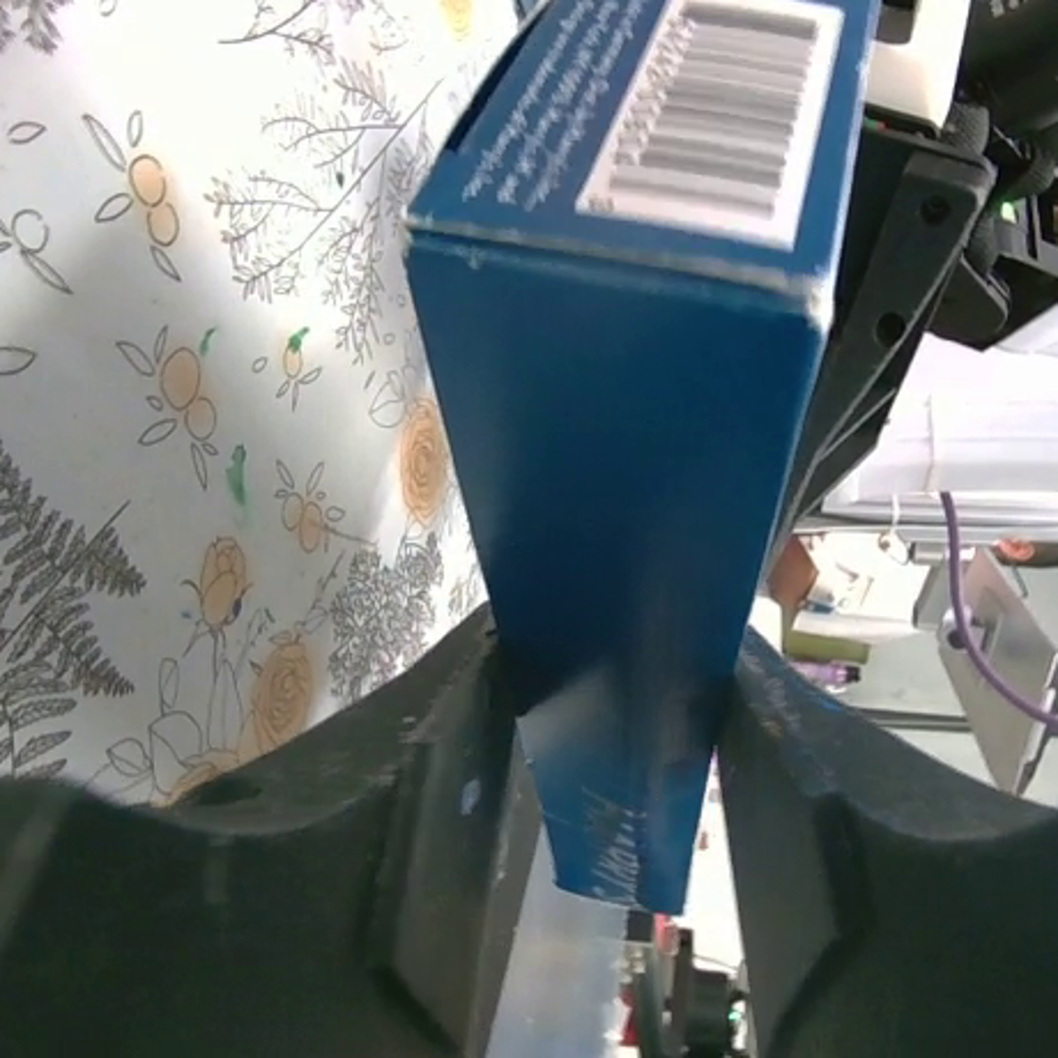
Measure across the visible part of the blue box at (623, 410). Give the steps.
Real size: about 3.2 cm
Edges: (436, 381), (798, 438)
Size in pixels = sqrt((798 - 436)^2 + (438 - 381)^2) = 366 px
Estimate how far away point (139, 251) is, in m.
0.164
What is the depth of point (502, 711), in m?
0.118
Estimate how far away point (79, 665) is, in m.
0.153
